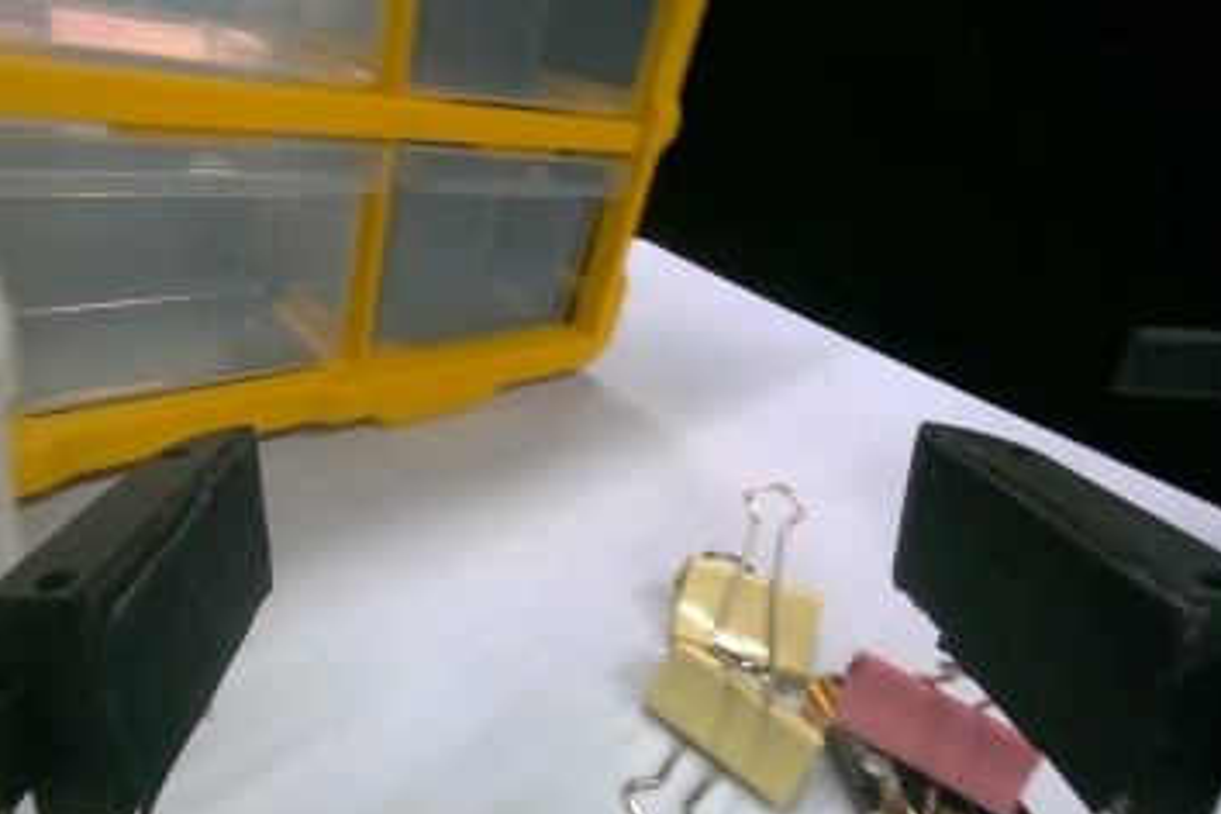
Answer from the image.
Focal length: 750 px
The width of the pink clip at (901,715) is 1.9 cm.
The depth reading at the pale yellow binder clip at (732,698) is 18.6 cm.
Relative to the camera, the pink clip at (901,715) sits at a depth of 18.1 cm.
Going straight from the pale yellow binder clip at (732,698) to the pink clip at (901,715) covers 4.0 cm.
